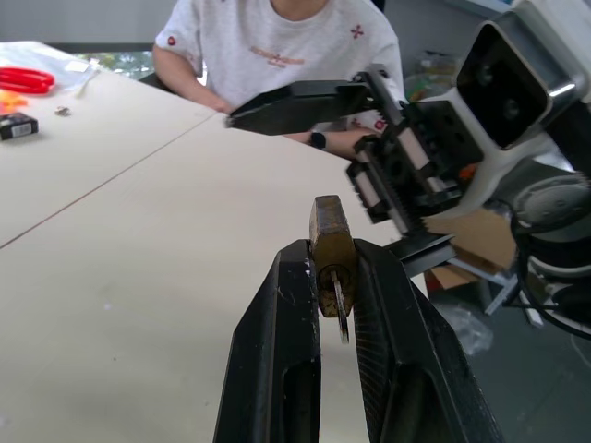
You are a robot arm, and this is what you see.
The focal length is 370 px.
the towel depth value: not in view
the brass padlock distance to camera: 9.1 centimeters
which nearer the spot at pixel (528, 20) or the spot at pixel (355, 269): the spot at pixel (355, 269)
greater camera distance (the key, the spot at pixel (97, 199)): the spot at pixel (97, 199)
